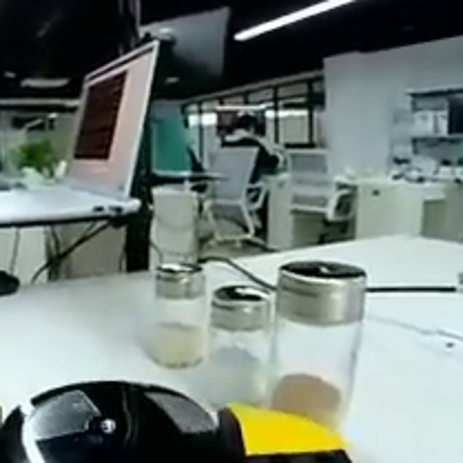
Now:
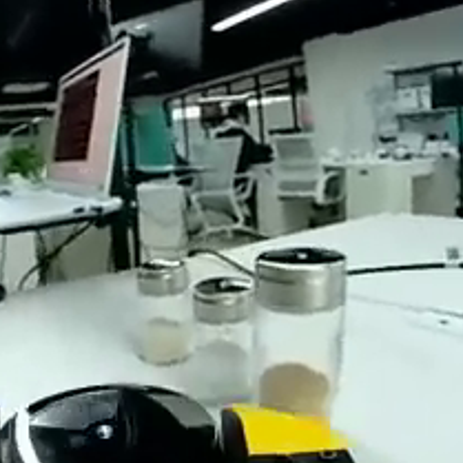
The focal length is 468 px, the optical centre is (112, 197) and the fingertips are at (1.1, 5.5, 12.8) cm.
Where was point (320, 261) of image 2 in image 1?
[341, 276]
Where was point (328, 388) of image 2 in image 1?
[340, 401]
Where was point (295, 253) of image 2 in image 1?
[317, 266]
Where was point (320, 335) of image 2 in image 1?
[335, 348]
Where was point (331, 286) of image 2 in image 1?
[350, 301]
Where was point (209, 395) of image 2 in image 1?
[217, 399]
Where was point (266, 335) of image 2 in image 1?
[283, 345]
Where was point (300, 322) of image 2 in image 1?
[317, 334]
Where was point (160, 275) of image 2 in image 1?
[178, 279]
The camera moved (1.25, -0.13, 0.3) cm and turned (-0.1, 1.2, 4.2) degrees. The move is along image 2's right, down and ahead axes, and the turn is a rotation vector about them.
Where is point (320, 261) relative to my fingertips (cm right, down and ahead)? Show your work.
In image 1: (341, 276)
Lens distortion: too large to triangulate
Depth ≈ 23.6 cm
Right of the camera ≈ 11.4 cm
Down from the camera ≈ 3.5 cm
Offset = (right, down, depth) - fingertips = (11.4, 3.5, 23.6) - (1.1, 5.5, 12.8) = (10.3, -2.0, 10.8) cm
Would the fingertips close on that exact spot? no
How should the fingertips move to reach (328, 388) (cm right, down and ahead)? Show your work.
In image 1: (340, 401)
Lens distortion: too large to triangulate
Depth ≈ 23.6 cm
Right of the camera ≈ 12.7 cm
Down from the camera ≈ 11.2 cm
Offset = (right, down, depth) - fingertips = (12.7, 11.2, 23.6) - (1.1, 5.5, 12.8) = (11.6, 5.7, 10.8) cm
Would the fingertips close on that exact spot? no
